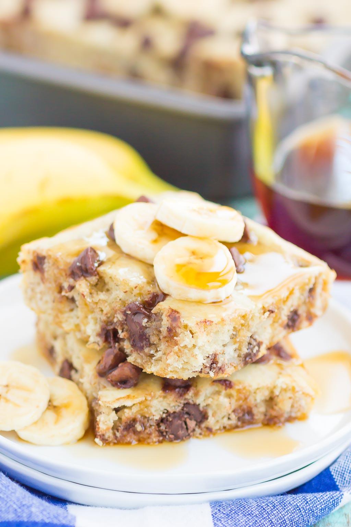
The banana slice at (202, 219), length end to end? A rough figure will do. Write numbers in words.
three centimetres
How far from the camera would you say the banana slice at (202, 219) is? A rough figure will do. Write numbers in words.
thirty centimetres
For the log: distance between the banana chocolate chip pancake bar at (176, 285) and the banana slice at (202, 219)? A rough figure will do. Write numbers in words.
three centimetres
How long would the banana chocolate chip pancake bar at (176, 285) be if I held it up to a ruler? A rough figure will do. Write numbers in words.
ten centimetres
